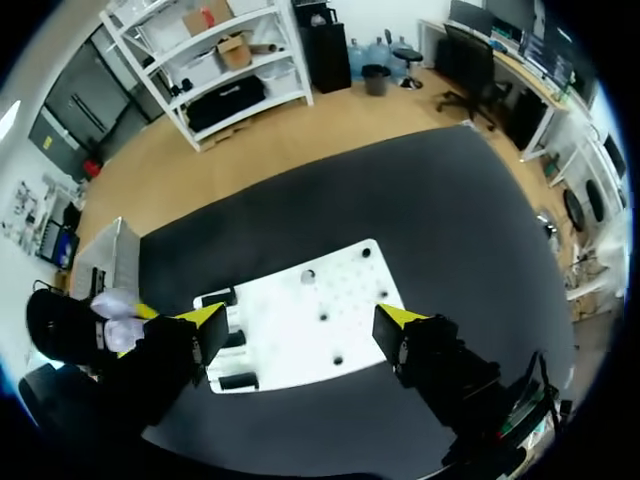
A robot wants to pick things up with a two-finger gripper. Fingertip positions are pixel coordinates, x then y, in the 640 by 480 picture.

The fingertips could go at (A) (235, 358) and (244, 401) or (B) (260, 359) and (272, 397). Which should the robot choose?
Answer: A

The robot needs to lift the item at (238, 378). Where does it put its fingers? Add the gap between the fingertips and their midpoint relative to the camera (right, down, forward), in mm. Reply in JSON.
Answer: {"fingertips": [[238, 366], [246, 394]], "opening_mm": 44, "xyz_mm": [-90, 203, 230]}

